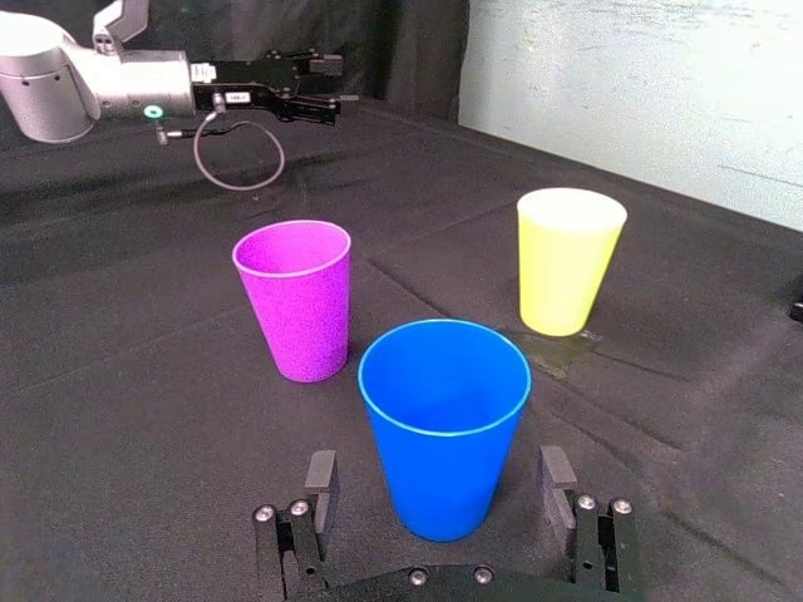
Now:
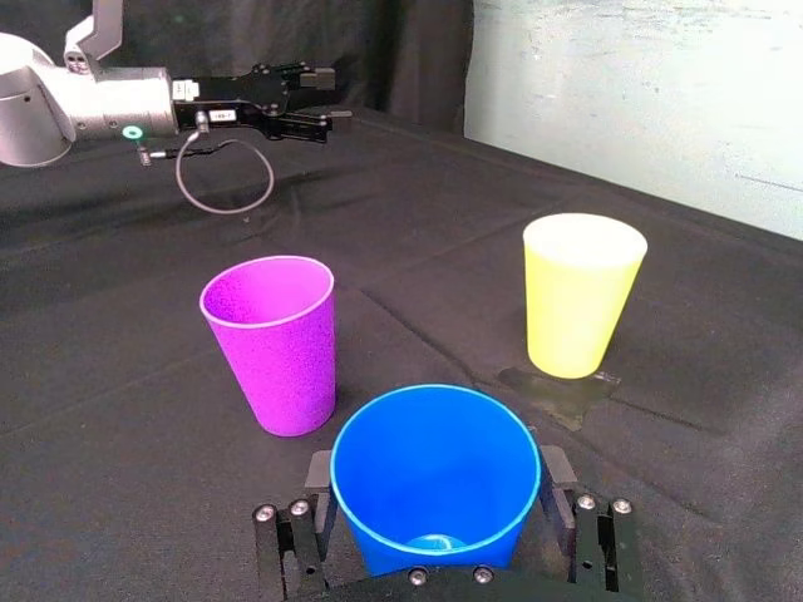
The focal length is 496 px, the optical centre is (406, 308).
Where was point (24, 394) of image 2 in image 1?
[62, 347]
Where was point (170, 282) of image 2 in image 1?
[187, 253]
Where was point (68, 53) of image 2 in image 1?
[96, 35]
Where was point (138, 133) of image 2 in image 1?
[159, 112]
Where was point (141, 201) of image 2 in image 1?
[153, 180]
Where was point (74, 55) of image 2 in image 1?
[102, 37]
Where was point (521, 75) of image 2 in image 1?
[516, 67]
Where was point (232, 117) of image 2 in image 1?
[247, 99]
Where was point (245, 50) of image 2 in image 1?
[248, 38]
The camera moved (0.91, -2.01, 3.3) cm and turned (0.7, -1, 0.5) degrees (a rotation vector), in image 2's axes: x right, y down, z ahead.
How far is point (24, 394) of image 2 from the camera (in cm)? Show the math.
Match in image 1: (62, 347)
Lens distortion: small
With the camera's turn undone = (62, 347) rotated by (-0.7, 1, -0.5) degrees = (75, 356)
Shift in x = 75 - 24 = 51 px
Pixels from centre = 75 - 406 = -331 px
Depth = (focal length * move right - pixels from centre * move ahead) / shift = (496 * 0.91 - (-331) * 3.3) / 51 = (451.36 - (-1092.3)) / 51 = 1543.66 / 51 = 30.3 cm
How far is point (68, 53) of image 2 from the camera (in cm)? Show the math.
Match in image 1: (96, 35)
Lens distortion: small
With the camera's turn undone = (96, 35) rotated by (-0.7, 1, -0.5) degrees = (108, 48)
Shift in x = 108 - 68 = 40 px
Pixels from centre = 108 - 406 = -298 px
Depth = (focal length * move right - pixels from centre * move ahead) / shift = (496 * 0.91 - (-298) * 3.3) / 40 = (451.36 - (-983.4)) / 40 = 1434.76 / 40 = 35.9 cm
